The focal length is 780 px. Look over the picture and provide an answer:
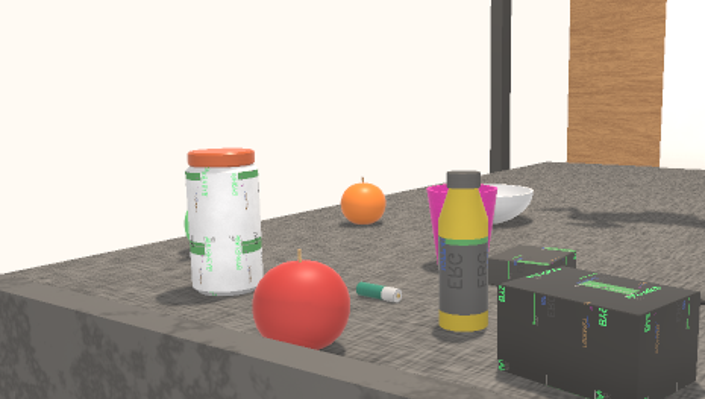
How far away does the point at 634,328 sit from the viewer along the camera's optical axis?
1.604ft

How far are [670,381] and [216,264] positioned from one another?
1.530 ft

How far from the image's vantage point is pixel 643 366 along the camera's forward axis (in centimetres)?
49.4

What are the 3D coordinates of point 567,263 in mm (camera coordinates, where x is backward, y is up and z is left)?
(-838, -70, -236)

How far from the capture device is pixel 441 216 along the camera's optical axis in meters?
0.679

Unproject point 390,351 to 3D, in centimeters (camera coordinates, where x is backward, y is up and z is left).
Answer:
(-63.4, -12.5, -3.1)

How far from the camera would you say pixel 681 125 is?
1.891 meters

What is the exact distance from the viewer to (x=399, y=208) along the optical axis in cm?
137.9

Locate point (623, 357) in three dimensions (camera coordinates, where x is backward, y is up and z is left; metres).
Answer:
(-0.497, -0.103, -0.178)

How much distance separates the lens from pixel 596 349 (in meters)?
0.513

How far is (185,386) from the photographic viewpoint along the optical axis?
13.18 inches

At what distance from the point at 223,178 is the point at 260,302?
0.217m

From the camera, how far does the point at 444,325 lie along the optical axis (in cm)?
68.7

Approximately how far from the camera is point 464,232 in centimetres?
66.5

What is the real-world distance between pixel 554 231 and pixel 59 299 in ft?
2.801
